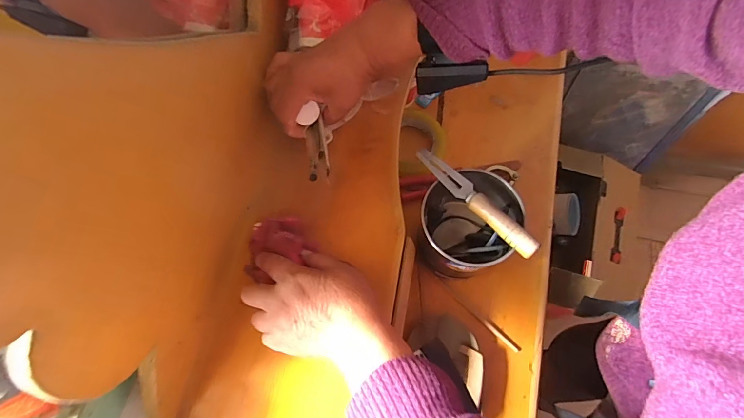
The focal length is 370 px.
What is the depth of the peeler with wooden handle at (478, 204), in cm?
39.9
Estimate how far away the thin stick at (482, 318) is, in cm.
50.0
